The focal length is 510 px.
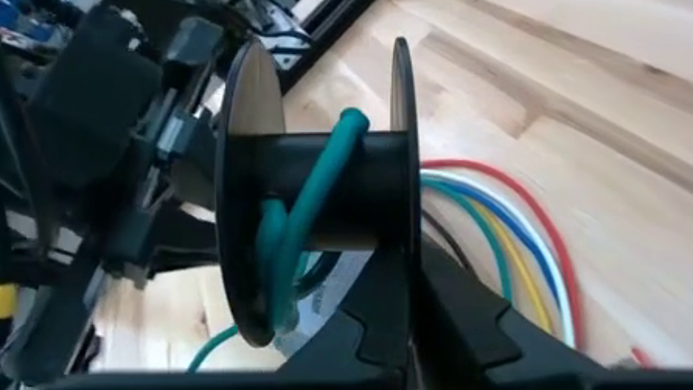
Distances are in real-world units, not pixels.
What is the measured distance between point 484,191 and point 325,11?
38.5 cm

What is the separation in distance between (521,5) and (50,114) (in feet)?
1.25

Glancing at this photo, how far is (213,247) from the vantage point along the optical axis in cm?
24.3

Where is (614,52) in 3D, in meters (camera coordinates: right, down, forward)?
(0.183, -0.098, 0.333)

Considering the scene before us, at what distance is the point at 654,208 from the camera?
26.5cm

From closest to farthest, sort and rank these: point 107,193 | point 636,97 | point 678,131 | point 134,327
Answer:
1. point 107,193
2. point 678,131
3. point 636,97
4. point 134,327

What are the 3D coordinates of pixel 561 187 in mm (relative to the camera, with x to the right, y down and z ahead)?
(134, -5, 308)

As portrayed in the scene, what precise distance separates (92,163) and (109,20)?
0.170 feet

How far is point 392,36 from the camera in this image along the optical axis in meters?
0.53

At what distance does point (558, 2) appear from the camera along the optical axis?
393 millimetres

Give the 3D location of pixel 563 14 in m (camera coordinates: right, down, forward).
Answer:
(0.170, -0.141, 0.383)

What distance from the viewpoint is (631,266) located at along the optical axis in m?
0.26

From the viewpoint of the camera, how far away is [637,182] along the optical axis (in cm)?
27.8

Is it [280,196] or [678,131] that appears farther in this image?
[678,131]

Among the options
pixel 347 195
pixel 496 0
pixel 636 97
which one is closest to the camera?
pixel 347 195

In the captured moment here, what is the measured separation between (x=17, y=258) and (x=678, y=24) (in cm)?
38.1

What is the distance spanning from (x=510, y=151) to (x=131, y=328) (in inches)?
17.81

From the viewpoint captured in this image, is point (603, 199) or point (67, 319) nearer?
point (67, 319)

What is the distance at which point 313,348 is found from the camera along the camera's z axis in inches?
2.46

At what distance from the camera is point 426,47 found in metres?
0.48

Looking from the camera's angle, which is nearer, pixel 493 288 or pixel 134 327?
pixel 493 288

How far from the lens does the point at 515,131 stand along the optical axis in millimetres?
355

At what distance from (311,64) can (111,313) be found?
38.8 cm
